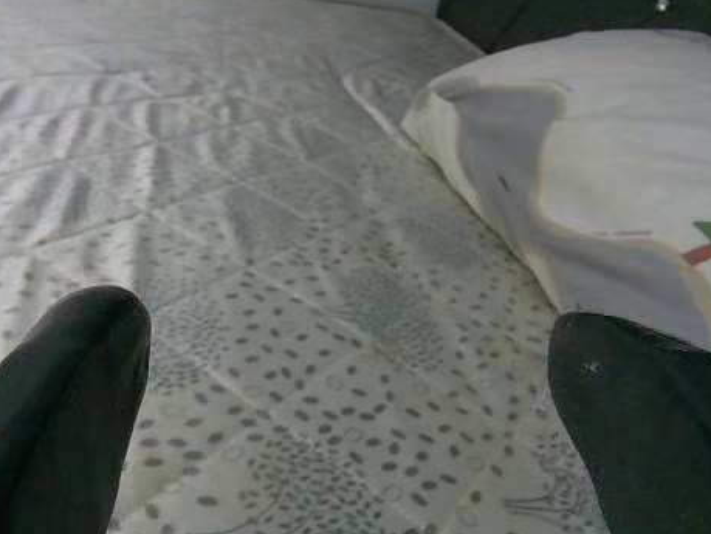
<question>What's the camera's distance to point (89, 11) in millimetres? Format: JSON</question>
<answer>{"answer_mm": 897}</answer>
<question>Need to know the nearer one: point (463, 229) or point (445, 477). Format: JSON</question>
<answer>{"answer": "point (445, 477)"}</answer>
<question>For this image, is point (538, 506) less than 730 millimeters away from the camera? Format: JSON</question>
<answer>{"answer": true}</answer>
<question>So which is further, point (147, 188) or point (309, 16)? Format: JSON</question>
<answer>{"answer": "point (309, 16)"}</answer>
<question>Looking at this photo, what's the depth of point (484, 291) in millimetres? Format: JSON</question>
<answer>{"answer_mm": 482}</answer>
